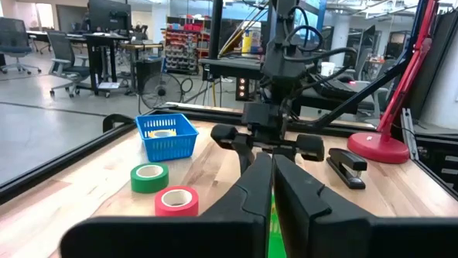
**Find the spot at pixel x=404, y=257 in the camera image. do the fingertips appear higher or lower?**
Higher

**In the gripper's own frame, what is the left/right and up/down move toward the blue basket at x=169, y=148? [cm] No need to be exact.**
Left: 17 centimetres / down: 16 centimetres

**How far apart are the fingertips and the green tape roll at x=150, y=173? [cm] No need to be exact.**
38 centimetres

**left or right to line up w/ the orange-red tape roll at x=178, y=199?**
Left

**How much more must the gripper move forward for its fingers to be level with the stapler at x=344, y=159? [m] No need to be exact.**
0.33 metres

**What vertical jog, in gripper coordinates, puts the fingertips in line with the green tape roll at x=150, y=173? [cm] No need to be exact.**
Down: 18 centimetres

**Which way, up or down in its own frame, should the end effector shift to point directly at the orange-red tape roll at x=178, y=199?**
Down

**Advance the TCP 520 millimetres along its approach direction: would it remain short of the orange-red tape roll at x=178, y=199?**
No

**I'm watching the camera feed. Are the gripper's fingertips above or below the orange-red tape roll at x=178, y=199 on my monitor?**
Above

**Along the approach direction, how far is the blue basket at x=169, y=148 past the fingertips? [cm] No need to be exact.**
35 centimetres

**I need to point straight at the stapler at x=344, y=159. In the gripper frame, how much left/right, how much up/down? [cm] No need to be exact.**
Right: 17 centimetres / down: 18 centimetres

